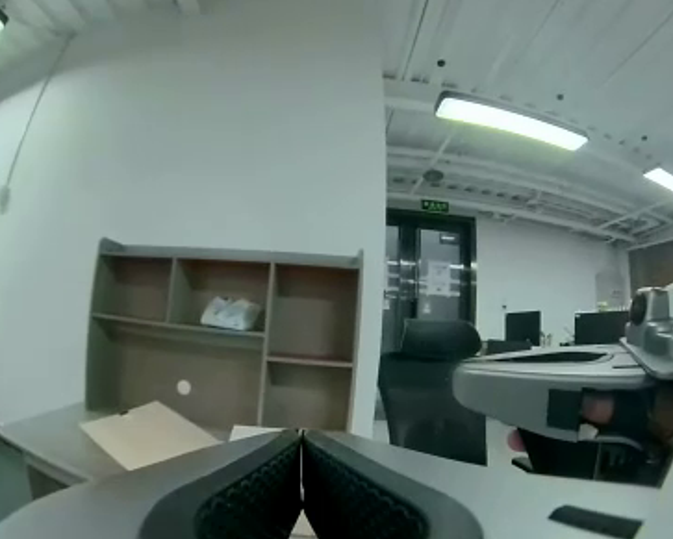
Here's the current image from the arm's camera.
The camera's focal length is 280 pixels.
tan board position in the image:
(149,432)
